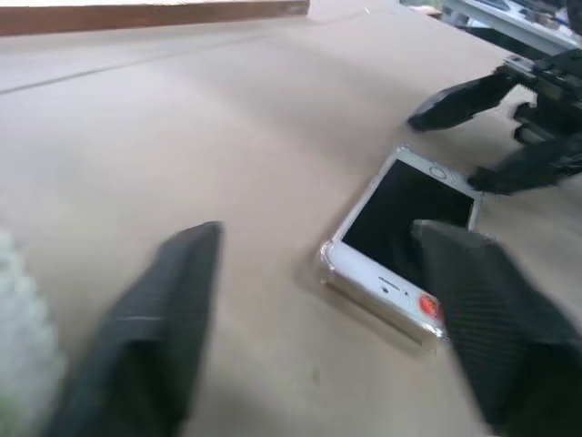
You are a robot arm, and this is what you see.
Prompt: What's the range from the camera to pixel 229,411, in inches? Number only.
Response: 3.7

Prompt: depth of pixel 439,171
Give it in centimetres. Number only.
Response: 20.6

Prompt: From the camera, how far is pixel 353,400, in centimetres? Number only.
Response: 10.6

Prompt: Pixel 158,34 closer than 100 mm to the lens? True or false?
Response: False.

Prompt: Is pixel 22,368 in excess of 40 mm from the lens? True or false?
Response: True.

